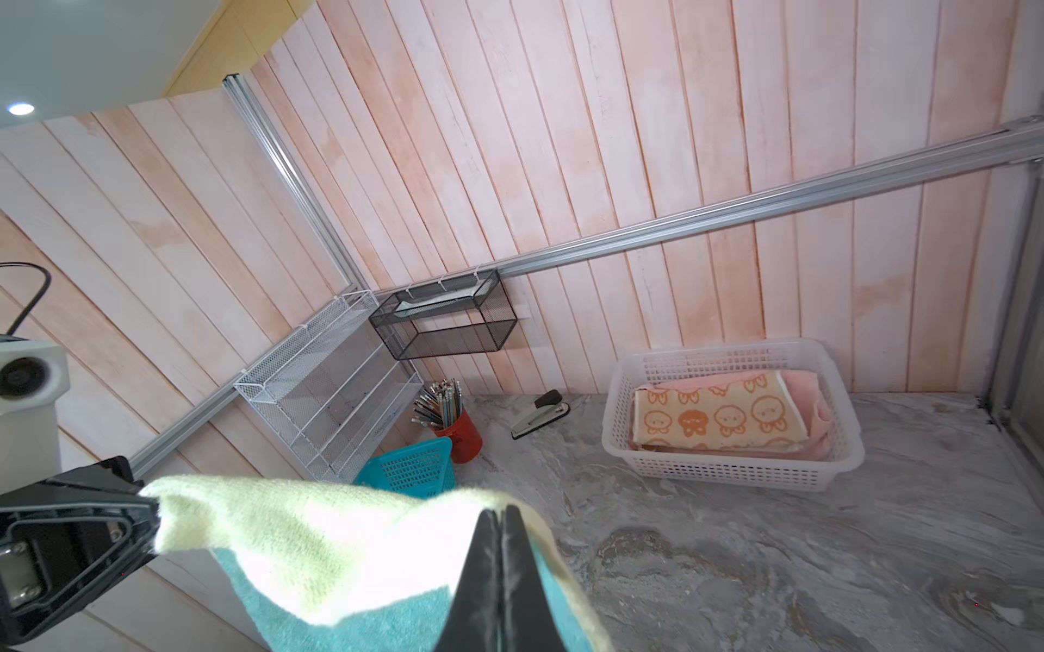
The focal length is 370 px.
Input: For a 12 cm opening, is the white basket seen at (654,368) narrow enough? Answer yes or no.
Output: no
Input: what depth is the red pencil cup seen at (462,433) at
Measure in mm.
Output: 881 mm
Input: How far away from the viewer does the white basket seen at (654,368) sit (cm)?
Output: 81 cm
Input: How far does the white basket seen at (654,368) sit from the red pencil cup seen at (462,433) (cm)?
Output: 47 cm
